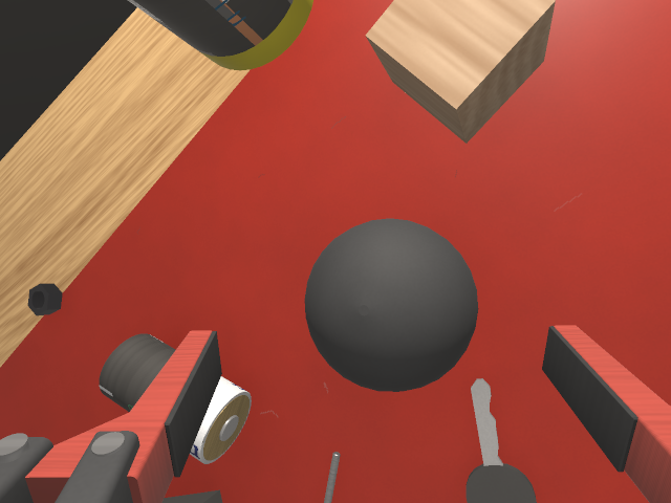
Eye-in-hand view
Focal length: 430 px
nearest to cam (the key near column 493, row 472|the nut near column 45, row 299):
the key
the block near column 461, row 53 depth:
14 cm
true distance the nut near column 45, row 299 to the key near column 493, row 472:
24 cm
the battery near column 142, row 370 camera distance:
19 cm
